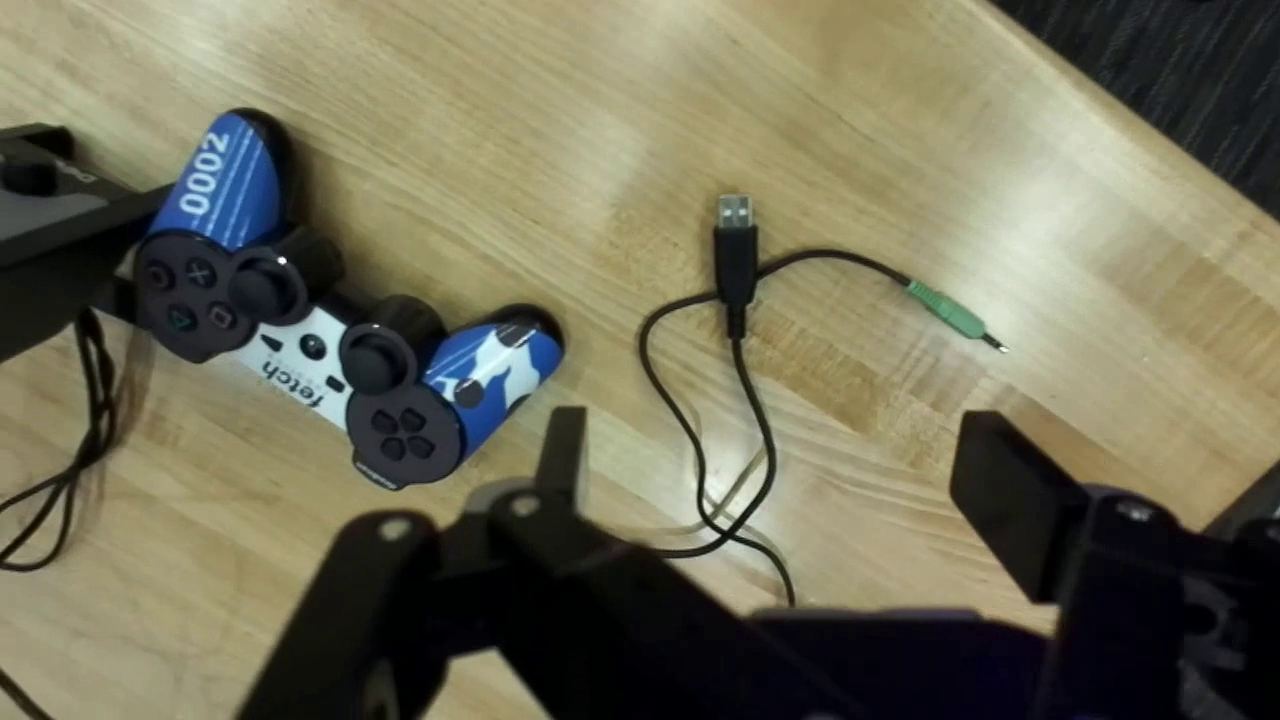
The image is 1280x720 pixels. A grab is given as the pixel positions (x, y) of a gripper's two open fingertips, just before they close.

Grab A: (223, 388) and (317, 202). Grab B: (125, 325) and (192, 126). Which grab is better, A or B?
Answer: A

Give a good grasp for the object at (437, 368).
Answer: [[293, 403], [382, 255]]

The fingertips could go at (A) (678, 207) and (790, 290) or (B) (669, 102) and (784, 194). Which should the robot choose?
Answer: A

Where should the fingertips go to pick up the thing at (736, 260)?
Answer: [[701, 349], [780, 364]]

